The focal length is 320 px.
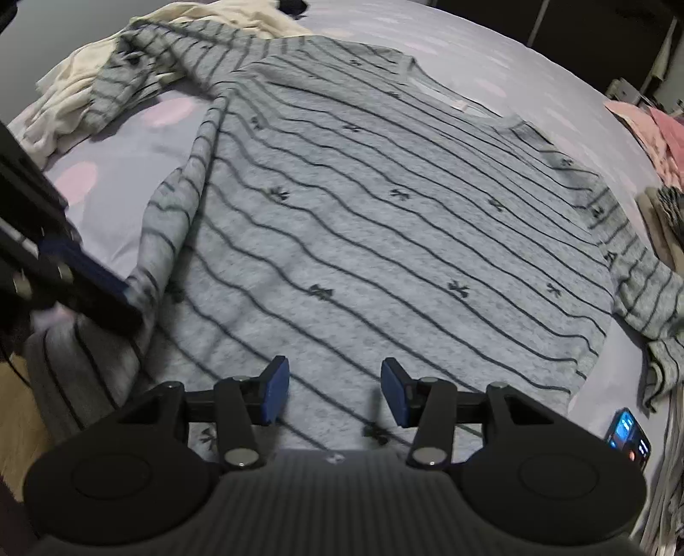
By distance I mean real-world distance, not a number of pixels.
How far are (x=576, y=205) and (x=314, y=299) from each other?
0.33 meters

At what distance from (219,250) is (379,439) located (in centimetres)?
15.3

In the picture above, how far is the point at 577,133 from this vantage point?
0.47 m

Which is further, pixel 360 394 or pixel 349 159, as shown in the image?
pixel 349 159

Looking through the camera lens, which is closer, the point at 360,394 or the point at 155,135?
the point at 360,394

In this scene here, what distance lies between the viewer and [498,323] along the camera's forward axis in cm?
20.5

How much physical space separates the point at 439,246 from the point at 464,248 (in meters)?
0.02

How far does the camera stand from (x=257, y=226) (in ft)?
0.71

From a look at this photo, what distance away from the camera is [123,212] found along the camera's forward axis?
21.3 centimetres

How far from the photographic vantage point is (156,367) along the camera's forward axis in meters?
0.16

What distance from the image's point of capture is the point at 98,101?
25.8cm

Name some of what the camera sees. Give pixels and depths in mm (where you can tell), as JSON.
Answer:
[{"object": "bedsheet", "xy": [128, 180], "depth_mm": 231}, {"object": "sweater", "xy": [385, 223], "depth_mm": 236}, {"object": "cream garment", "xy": [64, 94]}, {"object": "phone", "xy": [629, 434]}]

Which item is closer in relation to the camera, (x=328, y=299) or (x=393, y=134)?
(x=328, y=299)

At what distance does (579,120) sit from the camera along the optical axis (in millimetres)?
524

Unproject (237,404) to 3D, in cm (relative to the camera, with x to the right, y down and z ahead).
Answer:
(-2.7, 3.0, 7.6)

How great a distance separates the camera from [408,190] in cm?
25.8

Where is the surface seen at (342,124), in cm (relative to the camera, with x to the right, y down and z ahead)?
(0.3, -16.4, 29.2)

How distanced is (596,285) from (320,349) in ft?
0.88
